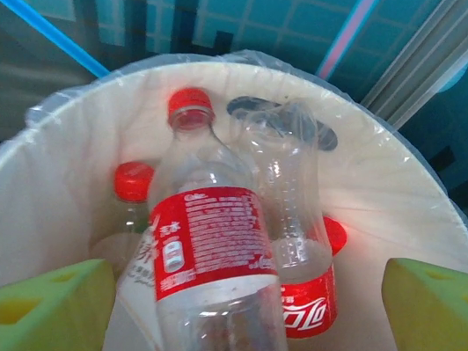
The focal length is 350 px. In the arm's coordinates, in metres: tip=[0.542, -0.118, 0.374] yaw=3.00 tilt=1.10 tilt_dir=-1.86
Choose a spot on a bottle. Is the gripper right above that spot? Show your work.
Bottle: at (217, 281)
Spot straight below the gripper: (203, 321)
Offset right in the image ≈ 0.004 m
Offset up in the image ≈ 0.016 m
Image right, in the arm's axes = (cos(yaw), sin(yaw)) = (cos(3.00), sin(3.00)) = (-0.990, 0.141)
Image up, in the arm's axes = (-sin(yaw), cos(yaw)) = (-0.141, -0.990)
Move = offset right × image right + offset up × image up = 0.004 × (-0.990, 0.141) + 0.016 × (-0.141, -0.990) = (-0.006, -0.015) m
Goal = tip + move = (0.542, -0.118) + (-0.006, -0.015) = (0.536, -0.133) m
Distance to move = √((-0.006)² + (-0.015)²) = 0.016 m
Lined up (within 0.02 m)? 0.016 < 0.02, so yes
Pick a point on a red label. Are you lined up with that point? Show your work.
Red label: at (209, 235)
Spot straight below the gripper: (203, 321)
Offset right in the image ≈ -0.001 m
Offset up in the image ≈ 0.036 m
Image right, in the arm's axes = (cos(yaw), sin(yaw)) = (cos(3.00), sin(3.00)) = (-0.990, 0.141)
Image up, in the arm's axes = (-sin(yaw), cos(yaw)) = (-0.141, -0.990)
Move = offset right × image right + offset up × image up = -0.001 × (-0.990, 0.141) + 0.036 × (-0.141, -0.990) = (-0.004, -0.036) m
Goal = tip + move = (0.542, -0.118) + (-0.004, -0.036) = (0.538, -0.154) m
Distance to move = √((-0.004)² + (-0.036)²) = 0.036 m
Lined up (within 0.02 m)? 0.036 ≥ 0.02, so no
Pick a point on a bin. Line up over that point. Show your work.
Bin: at (33, 213)
Spot straight below the gripper: (203, 321)
Offset right in the image ≈ -0.089 m
Offset up in the image ≈ 0.051 m
Image right, in the arm's axes = (cos(yaw), sin(yaw)) = (cos(3.00), sin(3.00)) = (-0.990, 0.141)
Image up, in the arm's axes = (-sin(yaw), cos(yaw)) = (-0.141, -0.990)
Move = offset right × image right + offset up × image up = -0.089 × (-0.990, 0.141) + 0.051 × (-0.141, -0.990) = (0.081, -0.063) m
Goal = tip + move = (0.542, -0.118) + (0.081, -0.063) = (0.623, -0.181) m
Distance to move = √(0.081² + (-0.063)²) = 0.103 m
Lined up already (within 0.02 m)? 0.103 ≥ 0.02, so no
